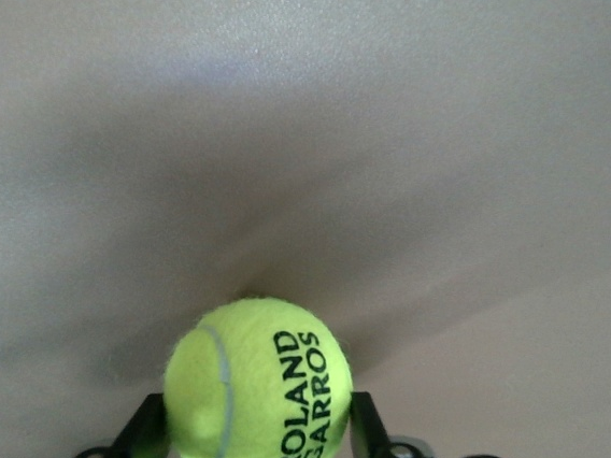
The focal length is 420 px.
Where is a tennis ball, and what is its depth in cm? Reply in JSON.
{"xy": [258, 386], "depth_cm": 12.0}
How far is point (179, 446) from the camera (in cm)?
13.2
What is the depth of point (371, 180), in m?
0.164
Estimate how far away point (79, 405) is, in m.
0.190
